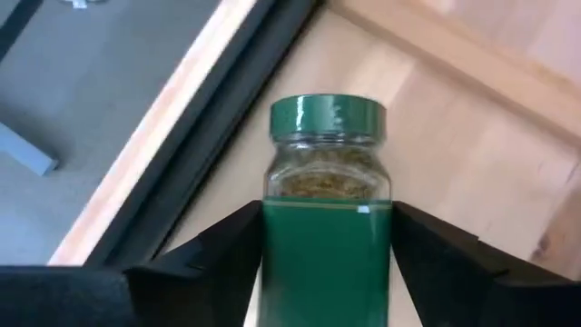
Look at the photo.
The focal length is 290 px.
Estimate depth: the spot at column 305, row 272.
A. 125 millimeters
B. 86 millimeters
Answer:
B. 86 millimeters
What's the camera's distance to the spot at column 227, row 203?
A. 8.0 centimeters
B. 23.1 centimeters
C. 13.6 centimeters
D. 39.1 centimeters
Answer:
C. 13.6 centimeters
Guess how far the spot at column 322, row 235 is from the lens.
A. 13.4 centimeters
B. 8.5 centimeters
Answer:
B. 8.5 centimeters
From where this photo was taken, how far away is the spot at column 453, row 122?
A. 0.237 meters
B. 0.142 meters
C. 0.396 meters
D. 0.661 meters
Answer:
B. 0.142 meters
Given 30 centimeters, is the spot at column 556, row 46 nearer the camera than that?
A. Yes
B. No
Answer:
A. Yes
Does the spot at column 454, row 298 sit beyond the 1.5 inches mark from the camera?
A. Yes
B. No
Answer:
A. Yes
